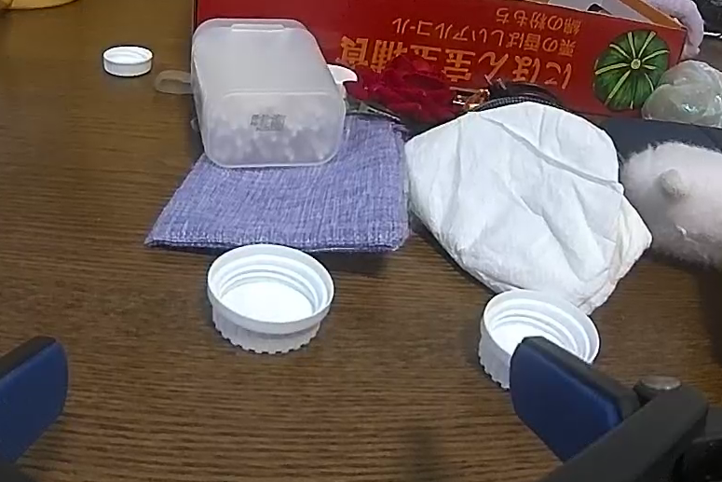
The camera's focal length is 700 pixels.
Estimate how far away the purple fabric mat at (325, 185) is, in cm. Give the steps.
Actual size ≈ 9.7 cm
Edge pixels: (179, 185), (405, 185)
Size in pixels = 405 - 179 = 226 px
Depth = focal length × actual size / size in pixels = 700 × 9.7 / 226 = 30.0 cm
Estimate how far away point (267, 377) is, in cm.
21.1
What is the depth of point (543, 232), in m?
0.254
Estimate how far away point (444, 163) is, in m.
0.291
